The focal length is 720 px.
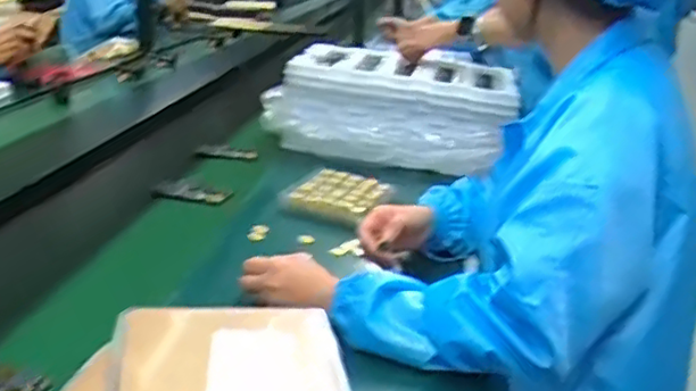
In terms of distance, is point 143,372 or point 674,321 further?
point 674,321

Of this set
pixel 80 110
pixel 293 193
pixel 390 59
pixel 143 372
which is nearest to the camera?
pixel 143 372

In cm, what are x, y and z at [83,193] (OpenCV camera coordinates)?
(-65.9, -0.4, 179.2)

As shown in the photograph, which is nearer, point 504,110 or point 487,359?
point 487,359

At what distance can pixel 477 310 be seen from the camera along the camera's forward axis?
717mm

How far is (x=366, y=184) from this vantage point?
1193 millimetres

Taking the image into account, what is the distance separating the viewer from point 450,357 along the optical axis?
721mm

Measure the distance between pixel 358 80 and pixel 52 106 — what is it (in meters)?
0.846

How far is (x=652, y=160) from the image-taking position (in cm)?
71.5

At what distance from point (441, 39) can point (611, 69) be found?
0.685 meters

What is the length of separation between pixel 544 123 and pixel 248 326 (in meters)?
0.478

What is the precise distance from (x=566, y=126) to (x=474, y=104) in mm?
553

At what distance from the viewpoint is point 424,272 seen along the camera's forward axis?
3.362 ft

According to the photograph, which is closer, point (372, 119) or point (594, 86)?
point (594, 86)

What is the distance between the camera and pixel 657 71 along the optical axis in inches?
31.06

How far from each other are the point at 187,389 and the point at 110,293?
527 millimetres

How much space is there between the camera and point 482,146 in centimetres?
135.8

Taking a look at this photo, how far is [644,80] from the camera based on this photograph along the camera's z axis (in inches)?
30.14

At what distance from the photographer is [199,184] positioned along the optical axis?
1.237 m

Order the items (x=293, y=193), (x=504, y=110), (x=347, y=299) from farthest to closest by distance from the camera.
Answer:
(x=504, y=110) → (x=293, y=193) → (x=347, y=299)

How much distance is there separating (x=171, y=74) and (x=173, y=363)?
1853 millimetres

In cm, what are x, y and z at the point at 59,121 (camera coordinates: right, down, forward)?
(-71.6, -18.5, 178.3)

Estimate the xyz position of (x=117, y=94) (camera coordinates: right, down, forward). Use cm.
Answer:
(-62.6, -27.4, 195.3)
